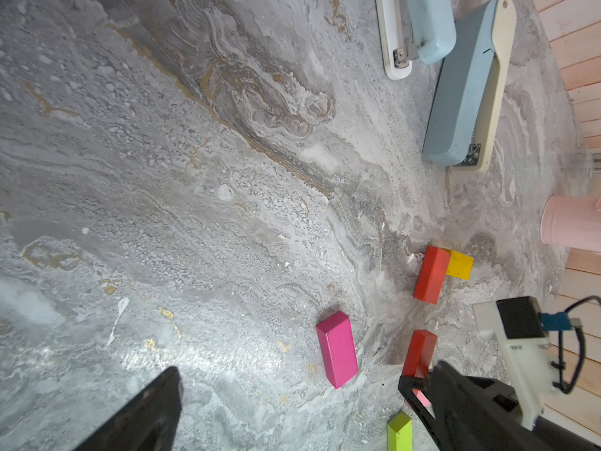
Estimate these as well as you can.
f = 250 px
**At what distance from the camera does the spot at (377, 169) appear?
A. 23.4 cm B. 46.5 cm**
A.

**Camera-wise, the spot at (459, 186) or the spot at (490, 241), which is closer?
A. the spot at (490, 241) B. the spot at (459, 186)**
B.

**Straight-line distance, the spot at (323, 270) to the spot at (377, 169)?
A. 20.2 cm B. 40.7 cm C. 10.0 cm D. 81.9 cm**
C.

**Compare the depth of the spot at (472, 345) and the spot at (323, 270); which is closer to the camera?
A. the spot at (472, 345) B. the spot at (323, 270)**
B.

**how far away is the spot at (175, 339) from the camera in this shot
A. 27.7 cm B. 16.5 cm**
B.

